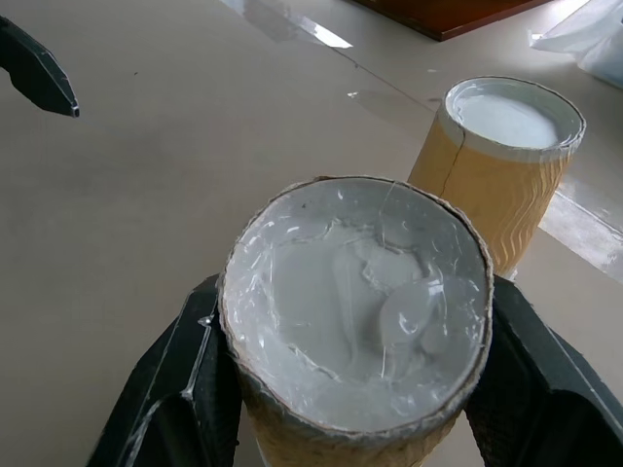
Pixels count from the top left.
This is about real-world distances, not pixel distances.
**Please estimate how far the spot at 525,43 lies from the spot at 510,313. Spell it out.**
forty-two centimetres

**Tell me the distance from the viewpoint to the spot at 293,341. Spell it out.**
seven centimetres

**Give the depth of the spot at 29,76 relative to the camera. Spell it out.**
nineteen centimetres

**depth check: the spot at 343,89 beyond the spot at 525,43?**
no

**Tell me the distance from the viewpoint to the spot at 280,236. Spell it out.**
eight centimetres

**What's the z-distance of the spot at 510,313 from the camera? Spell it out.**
seven centimetres

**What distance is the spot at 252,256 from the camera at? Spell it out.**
eight centimetres

